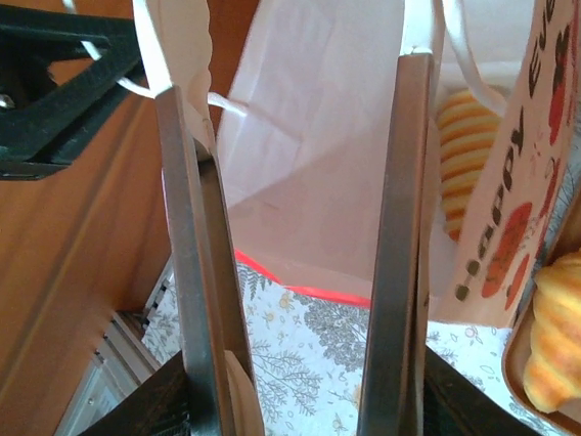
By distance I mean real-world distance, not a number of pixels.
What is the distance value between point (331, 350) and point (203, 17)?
36.7 centimetres

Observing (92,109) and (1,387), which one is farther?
(1,387)

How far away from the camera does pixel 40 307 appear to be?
54.5 cm

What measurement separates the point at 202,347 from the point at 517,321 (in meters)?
0.317

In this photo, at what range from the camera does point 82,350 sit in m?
0.622

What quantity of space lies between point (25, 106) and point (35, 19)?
0.038m

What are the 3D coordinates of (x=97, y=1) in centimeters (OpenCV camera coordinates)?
(-21.9, -24.6, 45.5)

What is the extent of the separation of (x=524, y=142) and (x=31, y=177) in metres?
0.240

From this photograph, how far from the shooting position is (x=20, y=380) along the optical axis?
1.861 feet

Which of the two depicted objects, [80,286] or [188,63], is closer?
[188,63]

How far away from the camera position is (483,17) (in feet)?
0.891

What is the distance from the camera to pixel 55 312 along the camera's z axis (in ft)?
1.850

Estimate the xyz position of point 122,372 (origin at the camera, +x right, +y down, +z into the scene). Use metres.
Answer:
(-0.251, 0.230, 0.590)

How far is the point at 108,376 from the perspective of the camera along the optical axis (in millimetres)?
606

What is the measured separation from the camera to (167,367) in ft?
0.261

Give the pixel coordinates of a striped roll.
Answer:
(464, 158)

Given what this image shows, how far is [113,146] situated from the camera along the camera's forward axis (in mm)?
525
